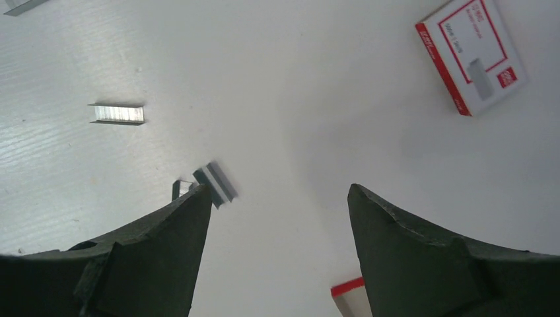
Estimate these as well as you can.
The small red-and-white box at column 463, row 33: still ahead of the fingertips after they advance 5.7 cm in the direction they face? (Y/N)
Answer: Y
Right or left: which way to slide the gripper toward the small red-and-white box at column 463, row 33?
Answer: To grasp the small red-and-white box at column 463, row 33, the jaws have to slide right.
